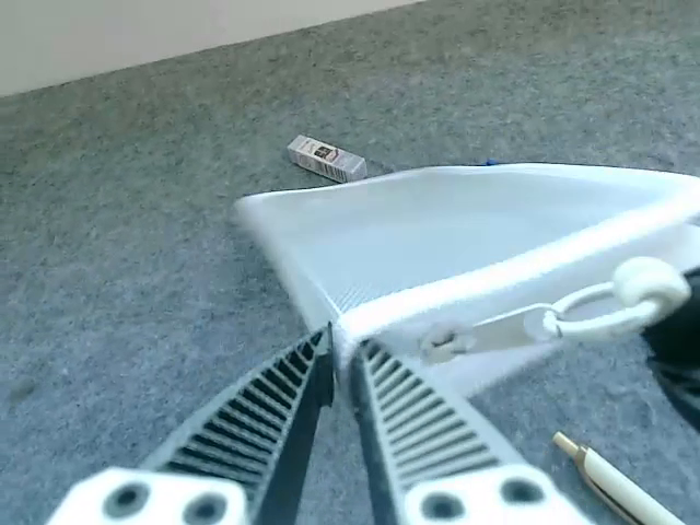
depth difference (the point at 621,436 farther than the point at 430,463) - 13.6 centimetres
proximity winner the point at 418,106 vs the point at 205,386 - The point at 205,386
the point at 11,322 depth - 32.0 centimetres
measured depth of the point at 521,84 - 36.2 centimetres
